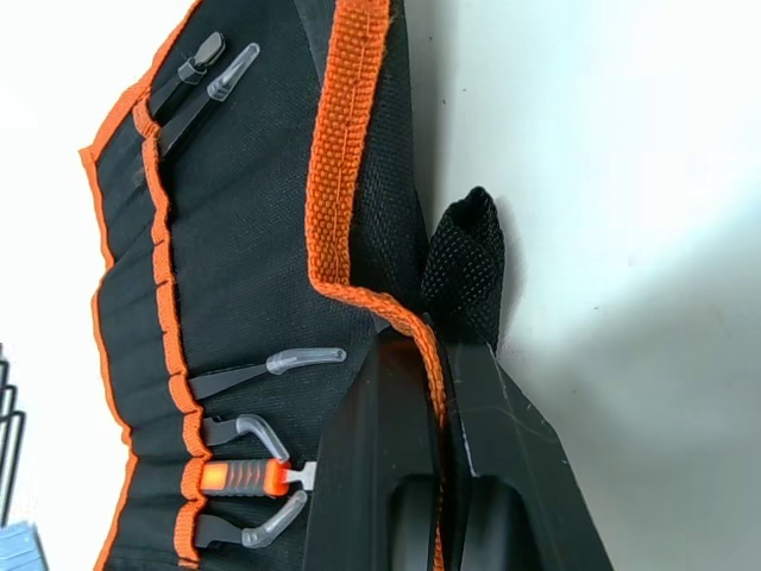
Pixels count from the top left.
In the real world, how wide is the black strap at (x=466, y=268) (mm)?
14 mm
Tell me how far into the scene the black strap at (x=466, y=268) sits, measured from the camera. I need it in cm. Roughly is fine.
9 cm
